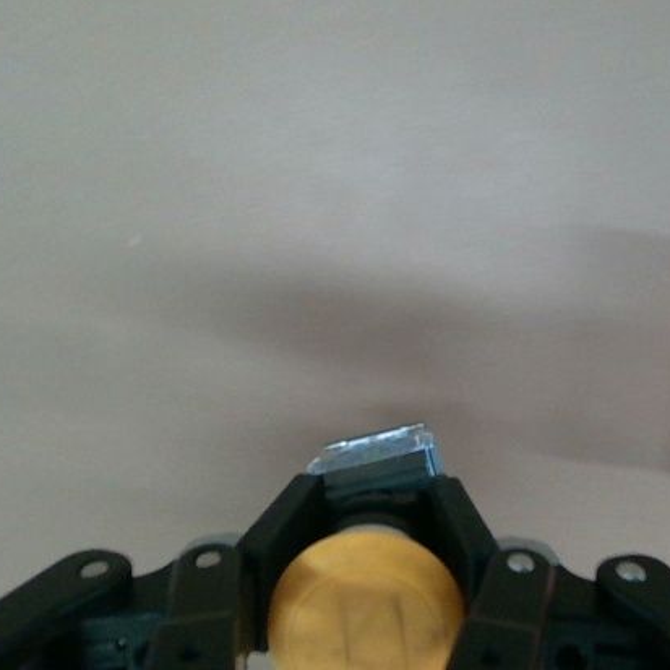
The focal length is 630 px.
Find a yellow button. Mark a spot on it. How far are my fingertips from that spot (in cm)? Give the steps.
Where the fingertips would meet: at (381, 511), depth ≈ 16.4 cm
Yellow button: at (365, 601), depth ≈ 11.4 cm
Forward = object depth − fingertip depth = 11.4 − 16.4 = -5.0 cm
Right of the fingertips ≈ 0.0 cm
Down from the fingertips ≈ -0.2 cm
Distance = √(forward² + right² + down²) = √((-5.0)² + 0.0² + (-0.2)²) = 5.0 cm
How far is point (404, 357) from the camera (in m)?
0.297
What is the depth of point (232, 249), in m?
0.289
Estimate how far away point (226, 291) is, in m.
0.291
